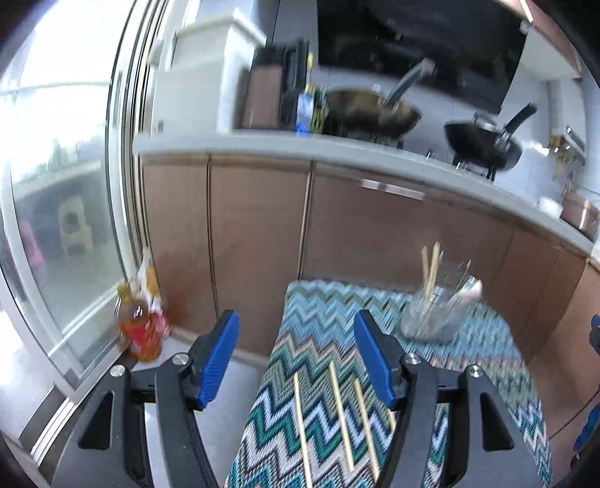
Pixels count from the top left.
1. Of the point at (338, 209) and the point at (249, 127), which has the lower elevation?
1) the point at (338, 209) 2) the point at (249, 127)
1
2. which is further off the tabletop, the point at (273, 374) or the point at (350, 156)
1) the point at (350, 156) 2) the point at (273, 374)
1
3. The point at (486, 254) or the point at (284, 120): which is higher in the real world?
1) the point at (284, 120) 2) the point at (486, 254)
1
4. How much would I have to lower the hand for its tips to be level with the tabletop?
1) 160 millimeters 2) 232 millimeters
2
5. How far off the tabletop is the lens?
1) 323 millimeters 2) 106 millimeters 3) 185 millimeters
1
